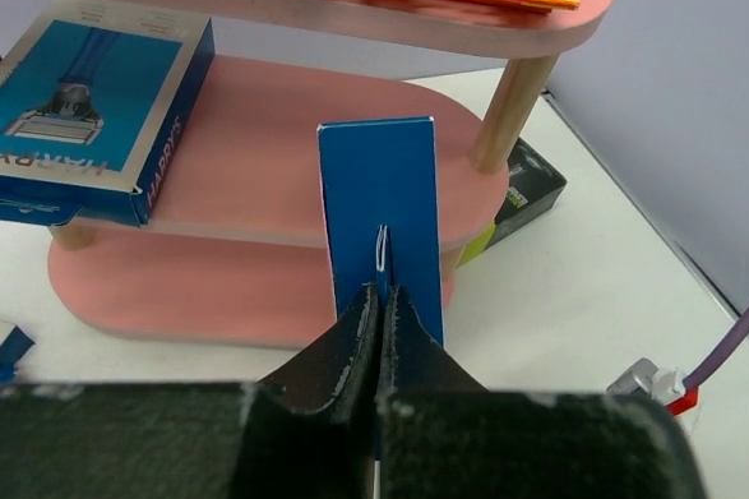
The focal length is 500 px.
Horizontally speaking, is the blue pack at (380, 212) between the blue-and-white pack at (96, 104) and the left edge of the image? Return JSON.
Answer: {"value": "no"}
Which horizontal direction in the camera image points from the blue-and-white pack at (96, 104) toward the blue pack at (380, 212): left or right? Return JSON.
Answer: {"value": "right"}
